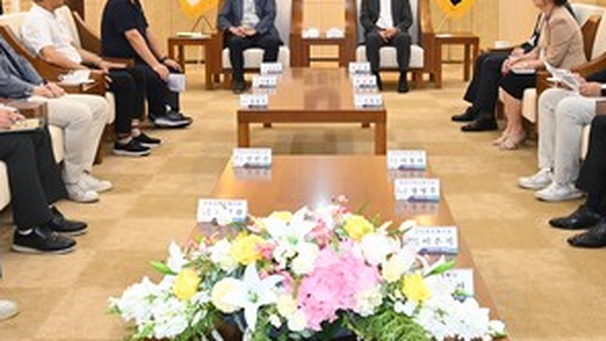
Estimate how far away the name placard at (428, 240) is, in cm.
246.2
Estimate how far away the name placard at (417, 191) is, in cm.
273.6
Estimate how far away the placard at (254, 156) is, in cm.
344.2
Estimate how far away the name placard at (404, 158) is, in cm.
342.7
